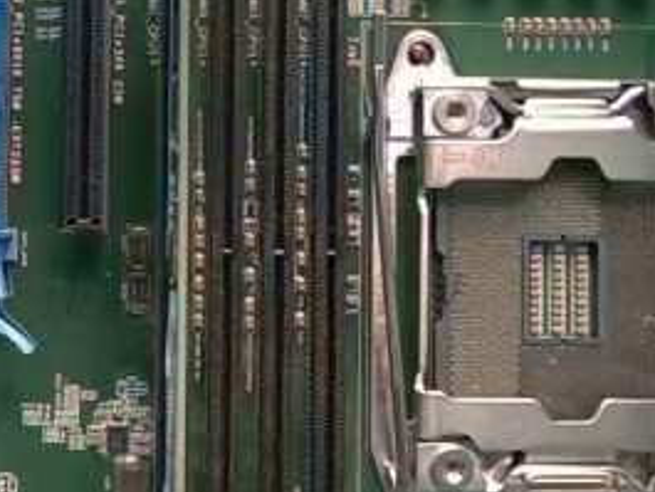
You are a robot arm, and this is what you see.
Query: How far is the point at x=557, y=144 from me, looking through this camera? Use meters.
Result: 0.202 m, roughly.
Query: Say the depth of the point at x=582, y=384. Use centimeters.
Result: 20.7 cm.
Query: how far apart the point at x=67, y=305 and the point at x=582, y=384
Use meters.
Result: Somewhere around 0.104 m.
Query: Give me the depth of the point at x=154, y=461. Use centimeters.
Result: Roughly 19.4 cm from the viewpoint.
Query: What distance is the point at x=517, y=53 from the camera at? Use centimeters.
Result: Roughly 20.9 cm from the viewpoint.
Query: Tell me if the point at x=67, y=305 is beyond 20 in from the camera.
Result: nope
